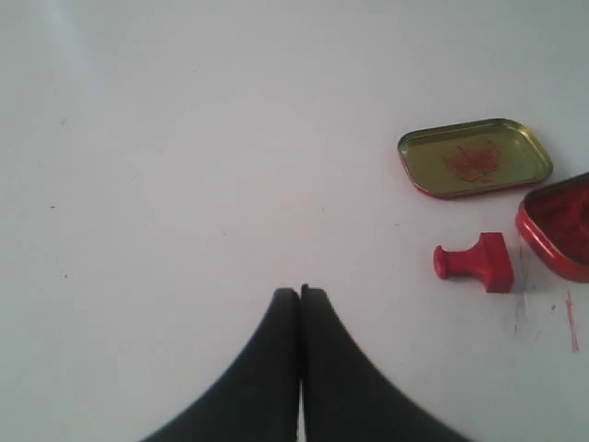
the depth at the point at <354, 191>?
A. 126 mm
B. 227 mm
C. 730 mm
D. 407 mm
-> D. 407 mm
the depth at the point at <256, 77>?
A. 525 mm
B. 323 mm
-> A. 525 mm
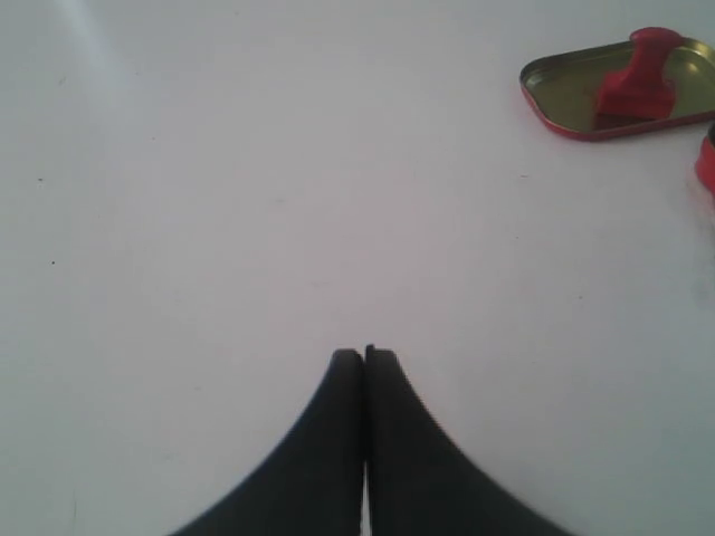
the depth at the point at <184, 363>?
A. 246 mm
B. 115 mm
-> A. 246 mm
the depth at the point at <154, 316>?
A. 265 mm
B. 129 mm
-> A. 265 mm
